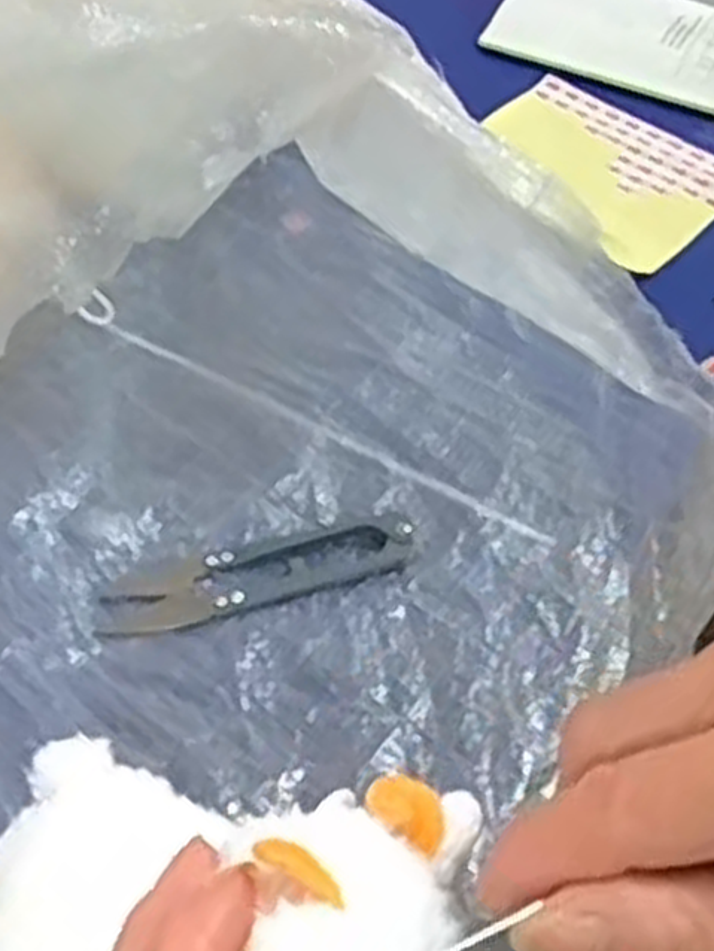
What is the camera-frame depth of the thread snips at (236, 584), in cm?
37.8
